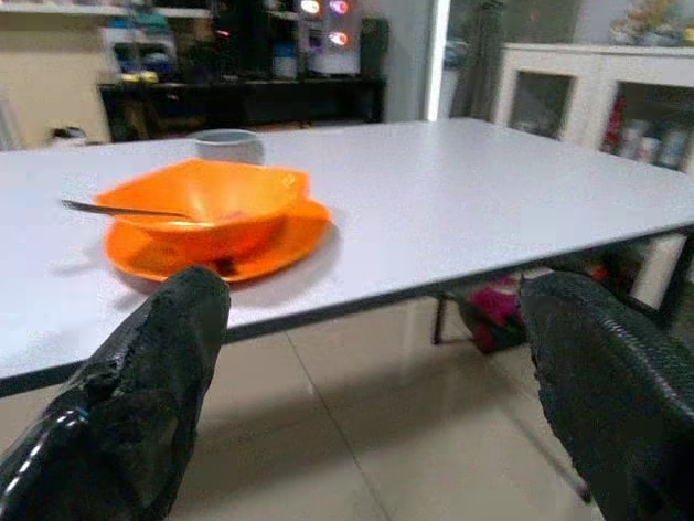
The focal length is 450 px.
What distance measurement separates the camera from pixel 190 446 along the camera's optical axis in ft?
0.25

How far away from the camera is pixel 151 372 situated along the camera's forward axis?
2.56 inches

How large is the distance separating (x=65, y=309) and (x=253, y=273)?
0.14m

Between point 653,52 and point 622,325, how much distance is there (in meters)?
1.20

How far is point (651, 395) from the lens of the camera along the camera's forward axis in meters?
0.06

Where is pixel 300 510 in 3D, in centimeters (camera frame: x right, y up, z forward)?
(-8.8, -47.3, 84.5)

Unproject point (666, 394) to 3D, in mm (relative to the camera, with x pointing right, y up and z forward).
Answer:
(43, -18, 61)

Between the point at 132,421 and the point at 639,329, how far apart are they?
7.6 centimetres

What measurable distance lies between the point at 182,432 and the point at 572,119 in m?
1.35

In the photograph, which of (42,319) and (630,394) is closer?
(630,394)

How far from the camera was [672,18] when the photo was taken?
45.42 inches

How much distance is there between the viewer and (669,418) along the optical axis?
0.196 feet

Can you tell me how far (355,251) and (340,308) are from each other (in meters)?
0.09

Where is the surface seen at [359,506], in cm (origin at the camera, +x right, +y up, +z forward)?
(2.3, -47.1, 85.7)

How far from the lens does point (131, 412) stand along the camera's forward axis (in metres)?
0.06

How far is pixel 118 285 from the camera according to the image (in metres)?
0.36

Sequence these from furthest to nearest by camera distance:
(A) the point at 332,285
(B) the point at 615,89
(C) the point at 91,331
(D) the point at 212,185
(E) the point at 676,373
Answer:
1. (B) the point at 615,89
2. (D) the point at 212,185
3. (A) the point at 332,285
4. (C) the point at 91,331
5. (E) the point at 676,373

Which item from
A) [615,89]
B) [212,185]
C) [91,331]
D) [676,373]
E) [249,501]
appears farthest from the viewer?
[615,89]

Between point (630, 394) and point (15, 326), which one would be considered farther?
point (15, 326)

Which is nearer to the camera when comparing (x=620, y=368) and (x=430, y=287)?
(x=620, y=368)

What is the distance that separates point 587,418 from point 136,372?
0.241ft

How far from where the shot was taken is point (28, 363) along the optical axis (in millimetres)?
278

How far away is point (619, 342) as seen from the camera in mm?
69
